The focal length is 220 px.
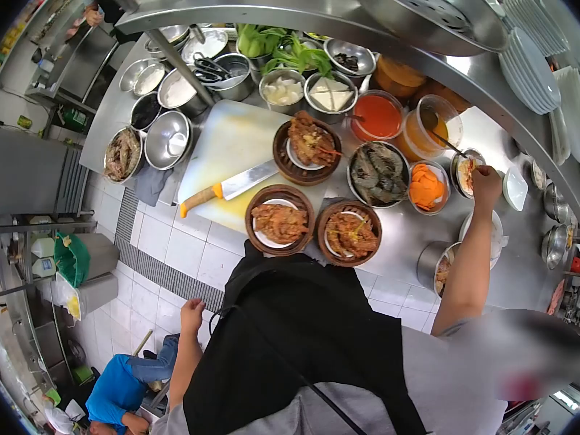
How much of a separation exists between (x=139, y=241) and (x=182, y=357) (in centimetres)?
142.7

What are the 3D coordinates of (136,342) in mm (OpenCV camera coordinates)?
(-1479, 1204, 1506)

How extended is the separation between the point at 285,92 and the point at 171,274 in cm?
162.3

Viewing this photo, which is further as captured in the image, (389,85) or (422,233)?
(422,233)

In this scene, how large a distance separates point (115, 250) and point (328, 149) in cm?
196.3

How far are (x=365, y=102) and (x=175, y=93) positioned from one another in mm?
603

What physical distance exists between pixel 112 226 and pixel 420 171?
2.172m

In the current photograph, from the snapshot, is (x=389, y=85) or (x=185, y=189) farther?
(x=185, y=189)

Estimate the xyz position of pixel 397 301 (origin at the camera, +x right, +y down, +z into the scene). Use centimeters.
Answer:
(80.1, 63.3, 144.3)

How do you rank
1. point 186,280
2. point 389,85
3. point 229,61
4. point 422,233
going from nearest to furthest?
point 389,85 < point 229,61 < point 422,233 < point 186,280

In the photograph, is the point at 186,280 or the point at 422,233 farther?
the point at 186,280

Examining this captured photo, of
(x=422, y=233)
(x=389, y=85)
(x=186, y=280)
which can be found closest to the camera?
(x=389, y=85)

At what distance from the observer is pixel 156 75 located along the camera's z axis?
590mm

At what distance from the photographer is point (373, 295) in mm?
1441

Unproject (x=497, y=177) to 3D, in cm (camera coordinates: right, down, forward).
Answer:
(49.7, -9.5, 35.3)

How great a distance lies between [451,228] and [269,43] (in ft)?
2.548

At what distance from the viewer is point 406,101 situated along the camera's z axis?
577mm

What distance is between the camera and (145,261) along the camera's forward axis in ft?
5.159

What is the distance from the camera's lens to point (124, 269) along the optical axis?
1.517 meters

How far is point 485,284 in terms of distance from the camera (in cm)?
31.2

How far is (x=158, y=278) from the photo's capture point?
1557 millimetres

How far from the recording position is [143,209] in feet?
4.913

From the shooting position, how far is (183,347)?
48.7cm
